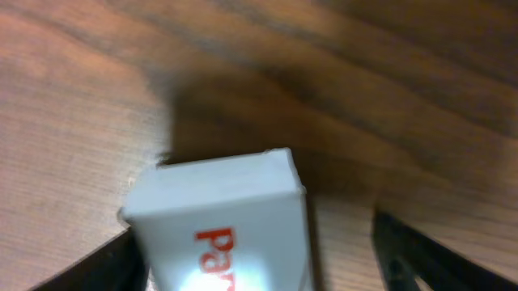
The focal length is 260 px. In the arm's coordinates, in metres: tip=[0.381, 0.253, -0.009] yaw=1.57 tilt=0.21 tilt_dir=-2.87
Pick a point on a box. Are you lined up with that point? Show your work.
Box: at (218, 218)
Going straight down, the gripper lands at: (256, 240)
Offset right in the picture ~ -0.009 m
Offset up in the picture ~ 0.021 m
Picture right, in the arm's axes = (cos(yaw), sin(yaw)) = (cos(1.57), sin(1.57)) = (0.001, 1.000)
Picture up, in the arm's axes = (-sin(yaw), cos(yaw)) = (-1.000, 0.001)
Move = offset right * picture right + offset up * picture up = -0.009 * (0.001, 1.000) + 0.021 * (-1.000, 0.001) = (-0.021, -0.009) m
Target = tip + move = (0.381, 0.253) + (-0.021, -0.009) = (0.360, 0.244) m
Length of the move = sqrt((-0.021)**2 + (-0.009)**2) = 0.023 m
Lined up (within 0.02 m)? 0.023 >= 0.02, so no
